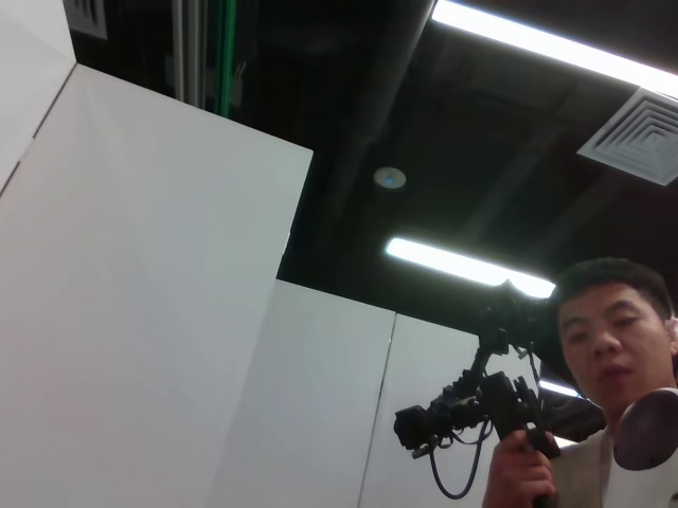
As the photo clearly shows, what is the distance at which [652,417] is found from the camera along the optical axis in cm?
50.4

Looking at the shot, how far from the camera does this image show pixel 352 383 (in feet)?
5.015

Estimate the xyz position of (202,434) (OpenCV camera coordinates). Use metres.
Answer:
(-0.167, 0.230, 0.839)

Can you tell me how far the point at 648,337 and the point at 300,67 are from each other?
2598mm

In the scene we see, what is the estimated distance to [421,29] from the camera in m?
2.532

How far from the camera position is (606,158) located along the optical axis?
3.142 meters

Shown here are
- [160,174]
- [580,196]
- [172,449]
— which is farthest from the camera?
[580,196]

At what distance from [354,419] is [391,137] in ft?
7.550

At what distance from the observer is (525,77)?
2896 mm

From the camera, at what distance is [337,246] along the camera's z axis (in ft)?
14.617

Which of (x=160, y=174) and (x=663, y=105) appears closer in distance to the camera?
(x=160, y=174)

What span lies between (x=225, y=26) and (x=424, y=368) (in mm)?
1694

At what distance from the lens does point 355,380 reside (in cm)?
153.5

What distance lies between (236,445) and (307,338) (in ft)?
0.979

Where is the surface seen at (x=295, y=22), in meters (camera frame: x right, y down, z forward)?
(-0.167, -1.067, 2.949)

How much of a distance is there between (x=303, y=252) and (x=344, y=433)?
3.015 meters

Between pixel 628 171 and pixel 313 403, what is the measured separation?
2378 millimetres

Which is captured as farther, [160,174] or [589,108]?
[589,108]

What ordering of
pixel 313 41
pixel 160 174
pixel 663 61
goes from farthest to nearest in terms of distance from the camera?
pixel 313 41, pixel 663 61, pixel 160 174

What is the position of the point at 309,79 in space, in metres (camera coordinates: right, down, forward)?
(-0.111, -0.896, 3.264)

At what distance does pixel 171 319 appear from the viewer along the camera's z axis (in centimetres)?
88.2

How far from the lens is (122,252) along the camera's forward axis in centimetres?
89.6

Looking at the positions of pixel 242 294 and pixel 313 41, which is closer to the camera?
pixel 242 294
